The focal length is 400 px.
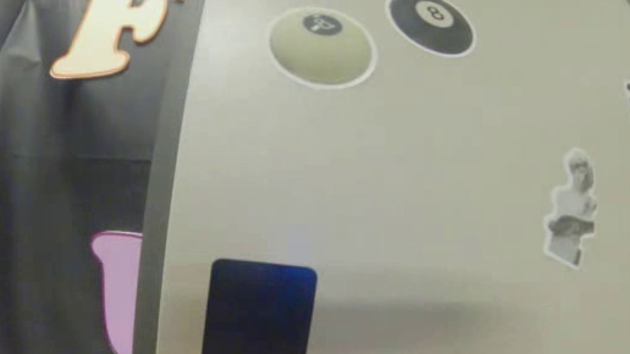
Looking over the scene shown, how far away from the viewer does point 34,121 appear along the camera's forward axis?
0.69 metres

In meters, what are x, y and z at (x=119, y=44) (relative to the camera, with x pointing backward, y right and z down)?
(-0.708, -0.369, -0.333)

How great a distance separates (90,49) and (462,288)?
84.4 cm

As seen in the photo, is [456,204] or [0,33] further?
[0,33]

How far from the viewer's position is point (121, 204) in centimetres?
65.1

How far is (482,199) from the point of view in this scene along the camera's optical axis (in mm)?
169

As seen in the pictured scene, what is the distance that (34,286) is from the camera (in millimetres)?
617

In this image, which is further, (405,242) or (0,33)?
(0,33)

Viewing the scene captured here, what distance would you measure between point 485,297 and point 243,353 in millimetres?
111

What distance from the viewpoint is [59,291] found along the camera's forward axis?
0.62 m

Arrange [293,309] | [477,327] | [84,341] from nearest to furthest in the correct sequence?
[293,309], [477,327], [84,341]

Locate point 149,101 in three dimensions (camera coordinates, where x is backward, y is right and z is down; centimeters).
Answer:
(-67.9, -28.8, -17.0)

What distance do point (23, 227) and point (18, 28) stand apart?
0.59 m

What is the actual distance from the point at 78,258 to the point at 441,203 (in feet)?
2.27

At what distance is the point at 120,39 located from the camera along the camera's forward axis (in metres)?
0.71

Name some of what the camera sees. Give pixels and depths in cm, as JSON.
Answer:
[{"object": "shut-looking cabinet door", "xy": [424, 302], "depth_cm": 15.4}]

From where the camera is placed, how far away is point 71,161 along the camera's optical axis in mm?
677

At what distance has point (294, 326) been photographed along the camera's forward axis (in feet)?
0.38
